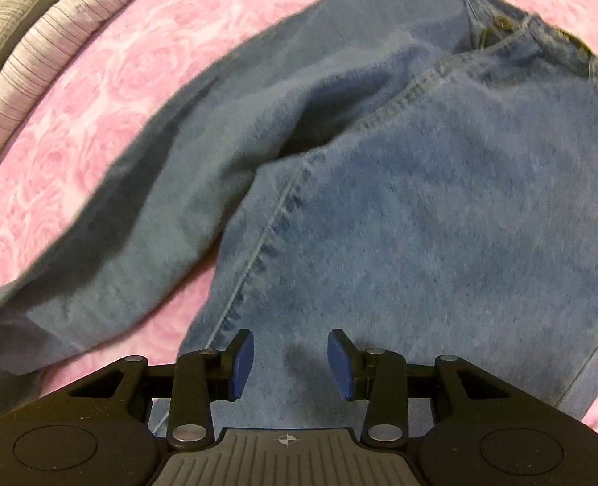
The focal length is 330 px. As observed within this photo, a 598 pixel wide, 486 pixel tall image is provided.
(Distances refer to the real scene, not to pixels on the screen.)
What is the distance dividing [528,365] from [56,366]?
393 mm

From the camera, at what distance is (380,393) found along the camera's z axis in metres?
0.071

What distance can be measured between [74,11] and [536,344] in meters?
0.694

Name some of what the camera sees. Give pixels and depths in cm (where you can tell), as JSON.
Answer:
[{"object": "grey pillow", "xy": [2, 33]}, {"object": "bedspread", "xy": [118, 82], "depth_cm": 33.8}]

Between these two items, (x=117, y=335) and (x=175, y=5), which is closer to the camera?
(x=117, y=335)

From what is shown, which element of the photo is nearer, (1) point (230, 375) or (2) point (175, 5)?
(1) point (230, 375)

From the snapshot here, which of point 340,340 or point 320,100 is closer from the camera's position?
point 340,340

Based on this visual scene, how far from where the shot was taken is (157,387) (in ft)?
0.261

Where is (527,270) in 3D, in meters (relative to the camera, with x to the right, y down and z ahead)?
(0.107, 0.012, 0.128)

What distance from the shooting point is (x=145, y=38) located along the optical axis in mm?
351

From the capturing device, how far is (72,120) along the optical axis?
35.0 cm

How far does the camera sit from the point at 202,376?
0.077 metres

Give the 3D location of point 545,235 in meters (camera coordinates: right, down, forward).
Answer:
(0.119, -0.005, 0.128)

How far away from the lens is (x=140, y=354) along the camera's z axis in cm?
23.3

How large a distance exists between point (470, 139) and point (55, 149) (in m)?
0.463

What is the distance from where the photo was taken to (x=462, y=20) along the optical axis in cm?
20.6

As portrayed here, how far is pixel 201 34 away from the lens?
316 mm

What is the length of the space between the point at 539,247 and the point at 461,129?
0.079 metres
